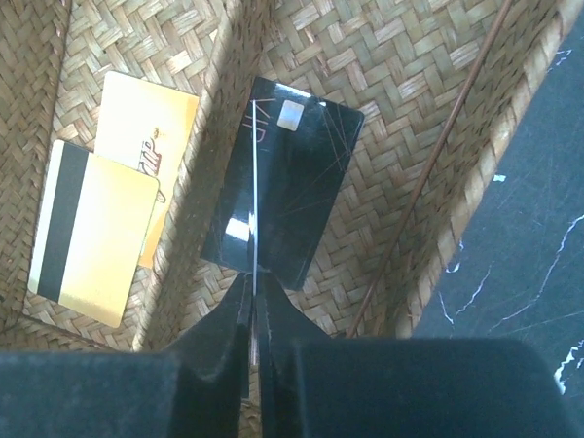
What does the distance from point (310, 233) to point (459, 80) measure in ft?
0.278

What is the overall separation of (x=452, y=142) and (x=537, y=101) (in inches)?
1.56

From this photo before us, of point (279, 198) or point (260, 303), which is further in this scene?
point (279, 198)

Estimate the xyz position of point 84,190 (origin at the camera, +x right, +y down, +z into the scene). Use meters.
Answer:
(-0.098, -0.014, 0.193)

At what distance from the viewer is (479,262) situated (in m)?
0.189

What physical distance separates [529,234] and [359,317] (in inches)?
3.15

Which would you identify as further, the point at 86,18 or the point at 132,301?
the point at 132,301

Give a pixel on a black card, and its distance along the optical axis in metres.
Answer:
[305, 193], 0.184 metres

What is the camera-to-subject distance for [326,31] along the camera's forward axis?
166 millimetres

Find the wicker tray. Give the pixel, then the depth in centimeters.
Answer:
[392,76], 16.9 centimeters

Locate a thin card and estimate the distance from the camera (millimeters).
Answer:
(246,183), 185 millimeters

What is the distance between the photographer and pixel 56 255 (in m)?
0.204

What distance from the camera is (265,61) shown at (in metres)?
0.171

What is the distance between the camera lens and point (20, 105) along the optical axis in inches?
6.48

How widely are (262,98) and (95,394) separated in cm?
15.8

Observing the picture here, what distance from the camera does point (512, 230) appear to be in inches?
7.24

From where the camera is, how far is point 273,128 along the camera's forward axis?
178 millimetres

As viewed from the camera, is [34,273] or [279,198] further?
[34,273]

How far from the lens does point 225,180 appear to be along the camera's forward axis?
185mm

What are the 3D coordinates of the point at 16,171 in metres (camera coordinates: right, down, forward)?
(-0.120, -0.021, 0.175)
